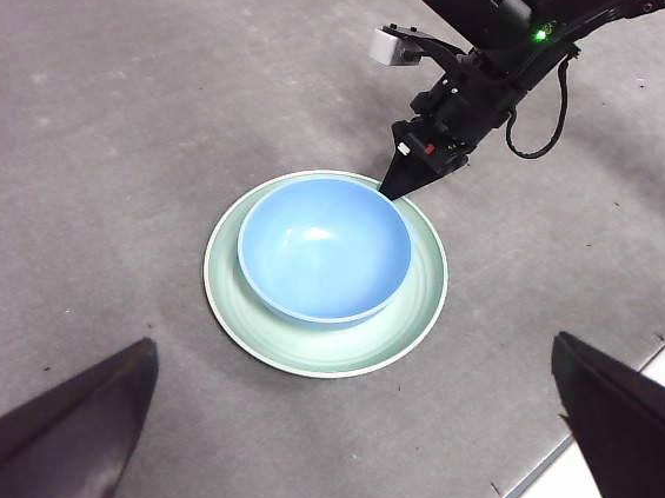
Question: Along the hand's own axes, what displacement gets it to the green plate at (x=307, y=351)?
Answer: 3.9 cm left / 16.6 cm down / 24.5 cm forward.

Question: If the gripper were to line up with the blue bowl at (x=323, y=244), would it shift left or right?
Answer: Left.

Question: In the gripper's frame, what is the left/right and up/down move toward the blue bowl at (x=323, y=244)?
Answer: 3.2 cm left / 11.5 cm down.

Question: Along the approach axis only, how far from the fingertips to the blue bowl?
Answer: Approximately 33.6 cm.

